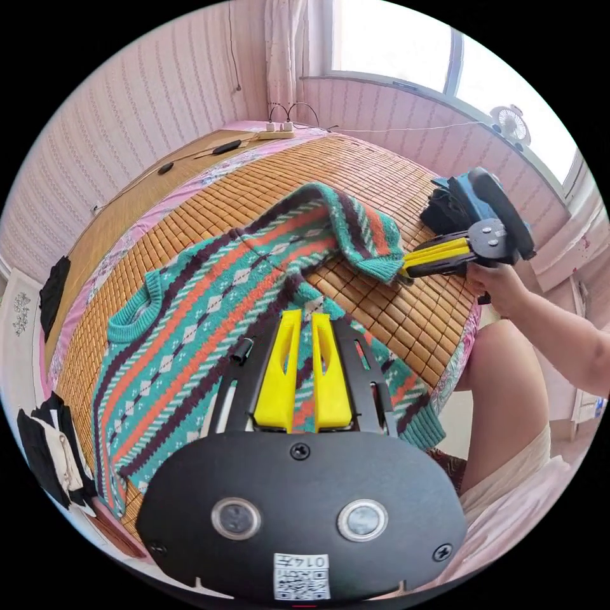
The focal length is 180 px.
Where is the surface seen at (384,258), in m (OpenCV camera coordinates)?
(0.148, -0.103, 0.320)

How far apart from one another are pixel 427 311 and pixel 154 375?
0.554 m

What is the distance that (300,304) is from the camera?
0.960 ft

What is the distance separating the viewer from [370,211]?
315 millimetres

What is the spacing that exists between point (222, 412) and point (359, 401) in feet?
0.183

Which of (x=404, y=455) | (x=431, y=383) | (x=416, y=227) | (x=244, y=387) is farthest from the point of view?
(x=416, y=227)

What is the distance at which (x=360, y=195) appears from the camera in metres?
0.448

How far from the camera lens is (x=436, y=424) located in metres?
0.219

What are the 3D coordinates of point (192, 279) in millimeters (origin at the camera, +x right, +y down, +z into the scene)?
(-246, -68, 333)

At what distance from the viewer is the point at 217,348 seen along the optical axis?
11.02 inches

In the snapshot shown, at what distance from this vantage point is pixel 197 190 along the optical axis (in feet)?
1.647

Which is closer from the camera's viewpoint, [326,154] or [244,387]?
[244,387]

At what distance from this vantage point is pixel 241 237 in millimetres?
357

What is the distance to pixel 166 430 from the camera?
220mm

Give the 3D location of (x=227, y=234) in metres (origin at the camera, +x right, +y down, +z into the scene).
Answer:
(-0.183, -0.172, 0.359)

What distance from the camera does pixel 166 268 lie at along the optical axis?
12.81 inches

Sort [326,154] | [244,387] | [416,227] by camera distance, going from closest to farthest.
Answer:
1. [244,387]
2. [416,227]
3. [326,154]

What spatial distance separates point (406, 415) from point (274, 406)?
0.268 m

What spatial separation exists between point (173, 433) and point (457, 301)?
630 millimetres

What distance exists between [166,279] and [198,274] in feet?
0.270

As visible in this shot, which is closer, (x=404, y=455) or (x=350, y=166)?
(x=404, y=455)

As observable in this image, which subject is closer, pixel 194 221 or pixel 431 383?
pixel 431 383

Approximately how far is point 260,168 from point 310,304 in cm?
60.8
